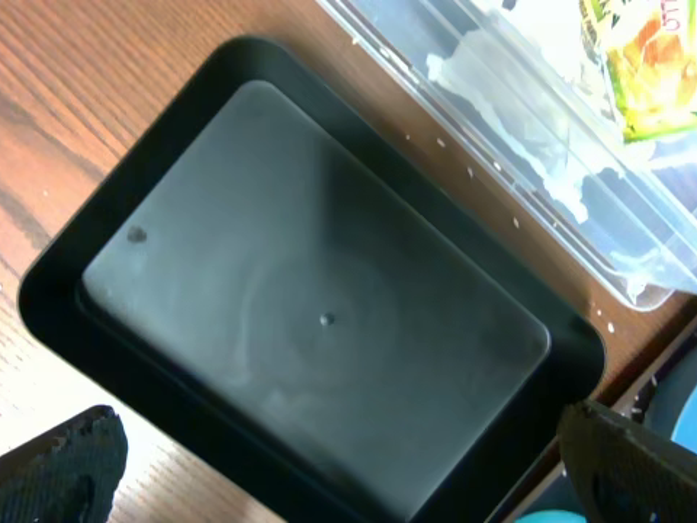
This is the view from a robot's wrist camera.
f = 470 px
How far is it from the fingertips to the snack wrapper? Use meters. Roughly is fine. Around 0.26 m
